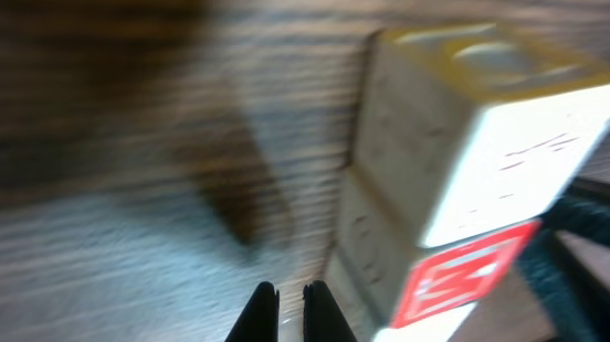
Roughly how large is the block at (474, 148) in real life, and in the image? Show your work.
Actual size ≈ 4.3 cm
Endpoints: (439, 245), (517, 31)
Size in the image = √((517 − 439)² + (245 − 31)²) = 228 px
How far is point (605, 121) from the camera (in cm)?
5.7
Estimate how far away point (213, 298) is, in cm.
10.5
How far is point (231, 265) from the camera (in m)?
0.098
